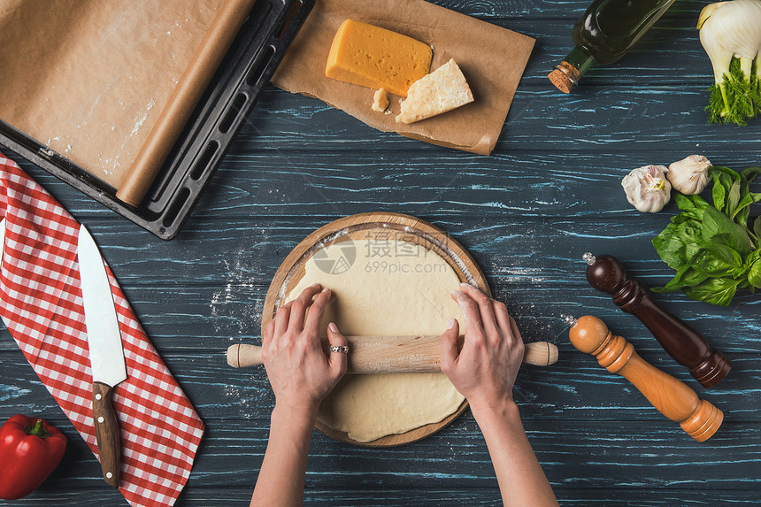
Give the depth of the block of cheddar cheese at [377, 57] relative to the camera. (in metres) ~0.67 m.
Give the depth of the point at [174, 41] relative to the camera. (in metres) ~0.67 m.
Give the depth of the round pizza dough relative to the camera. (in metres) ~0.66 m.
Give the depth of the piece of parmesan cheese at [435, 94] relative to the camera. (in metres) ~0.66 m.
